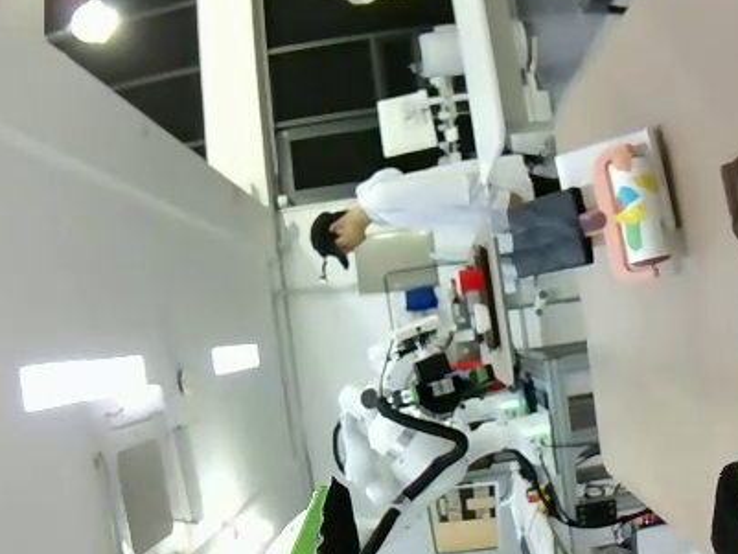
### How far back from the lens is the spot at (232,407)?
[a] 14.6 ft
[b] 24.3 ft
[a] 14.6 ft

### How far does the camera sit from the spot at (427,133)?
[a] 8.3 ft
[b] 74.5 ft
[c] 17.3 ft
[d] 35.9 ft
[c] 17.3 ft

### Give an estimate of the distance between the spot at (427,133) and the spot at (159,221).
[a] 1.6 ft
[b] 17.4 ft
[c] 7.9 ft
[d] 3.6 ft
[c] 7.9 ft

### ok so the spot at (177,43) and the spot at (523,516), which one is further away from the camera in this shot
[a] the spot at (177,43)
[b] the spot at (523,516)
[a] the spot at (177,43)

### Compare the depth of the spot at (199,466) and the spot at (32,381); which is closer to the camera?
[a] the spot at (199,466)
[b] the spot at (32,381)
[b] the spot at (32,381)

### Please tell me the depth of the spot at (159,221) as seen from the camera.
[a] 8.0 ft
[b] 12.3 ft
[b] 12.3 ft

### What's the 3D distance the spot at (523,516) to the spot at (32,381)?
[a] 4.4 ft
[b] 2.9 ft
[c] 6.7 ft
[c] 6.7 ft

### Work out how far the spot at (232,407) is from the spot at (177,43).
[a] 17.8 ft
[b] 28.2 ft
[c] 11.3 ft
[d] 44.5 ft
[c] 11.3 ft

